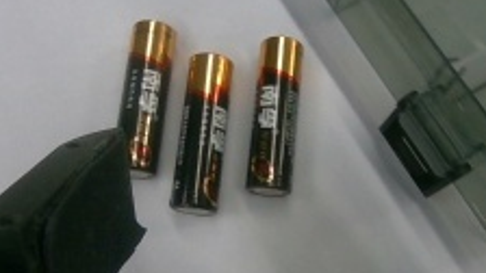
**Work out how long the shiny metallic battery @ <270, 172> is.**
approx. 5.0 centimeters

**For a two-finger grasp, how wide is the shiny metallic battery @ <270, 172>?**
approx. 1.3 centimeters

